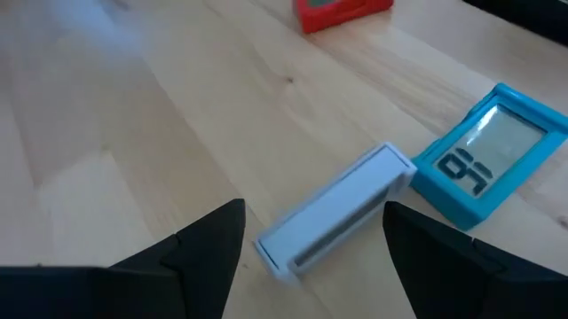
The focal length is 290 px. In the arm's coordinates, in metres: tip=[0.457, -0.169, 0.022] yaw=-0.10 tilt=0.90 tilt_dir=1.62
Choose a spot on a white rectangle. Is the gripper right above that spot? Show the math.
White rectangle: pixel (337, 213)
Where the gripper would land: (313, 212)
Gap right in the image ≈ 0.009 m
Gap up in the image ≈ -0.004 m
Image right, in the arm's axes = (cos(yaw), sin(yaw)) = (cos(-0.10), sin(-0.10)) = (0.995, -0.100)
Image up, in the arm's axes = (-sin(yaw), cos(yaw)) = (0.100, 0.995)
Move = gap right × image right + gap up × image up = 0.009 × (0.995, -0.100) + (-0.004) × (0.100, 0.995) = (0.009, -0.005) m
New position = tip + move = (0.457, -0.169) + (0.009, -0.005) = (0.466, -0.174) m
Length of the move = √(0.009² + (-0.005)²) = 0.010 m
Lined up (within 0.02 m)? 0.010 < 0.02, so yes
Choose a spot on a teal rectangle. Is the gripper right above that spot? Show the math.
Teal rectangle: pixel (488, 151)
Where the gripper would land: (313, 212)
Gap right in the image ≈ 0.075 m
Gap up in the image ≈ 0.026 m
Image right, in the arm's axes = (cos(yaw), sin(yaw)) = (cos(-0.10), sin(-0.10)) = (0.995, -0.100)
Image up, in the arm's axes = (-sin(yaw), cos(yaw)) = (0.100, 0.995)
Move = gap right × image right + gap up × image up = 0.075 × (0.995, -0.100) + 0.026 × (0.100, 0.995) = (0.077, 0.018) m
New position = tip + move = (0.457, -0.169) + (0.077, 0.018) = (0.534, -0.151) m
Length of the move = √(0.077² + 0.018²) = 0.079 m
Lined up (within 0.02 m)? 0.079 ≥ 0.02, so no
